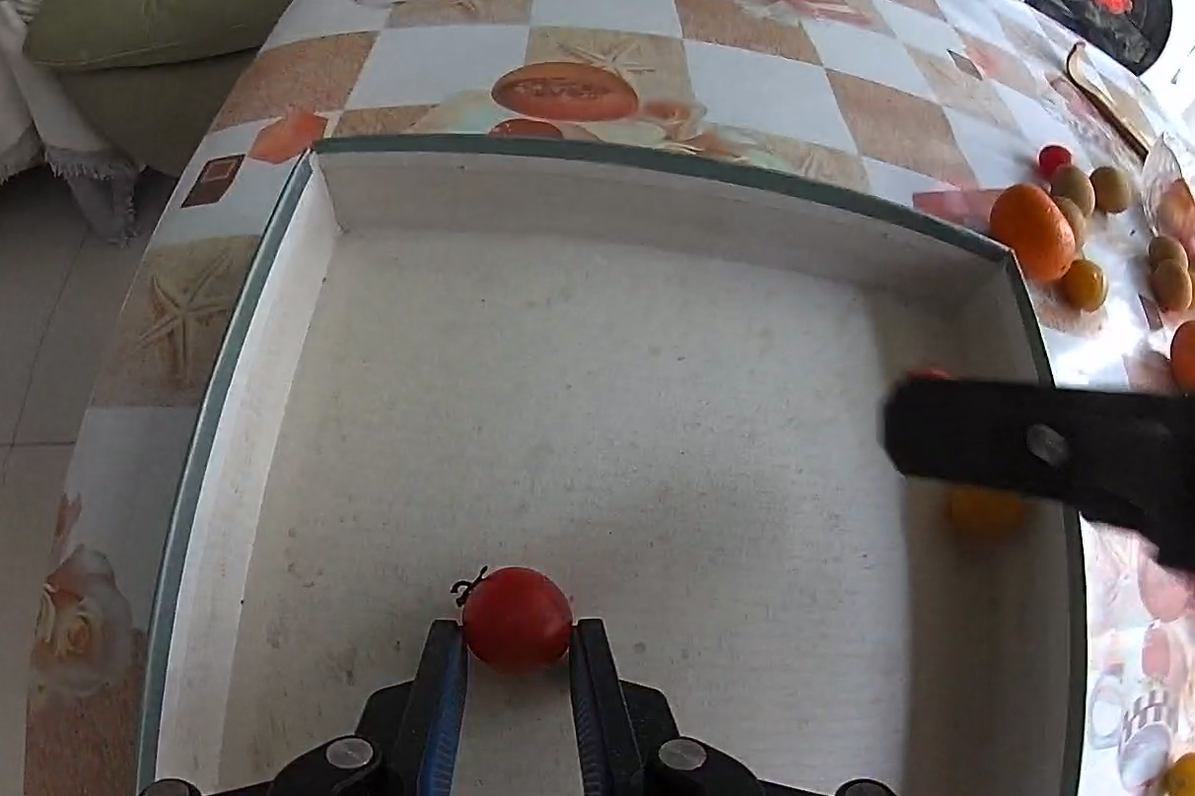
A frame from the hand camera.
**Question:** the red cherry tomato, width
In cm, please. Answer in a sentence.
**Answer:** The width across the red cherry tomato works out to 2.2 cm.

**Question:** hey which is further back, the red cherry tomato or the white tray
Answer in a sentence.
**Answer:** Of the red cherry tomato and the white tray, the one farther from the camera is the white tray.

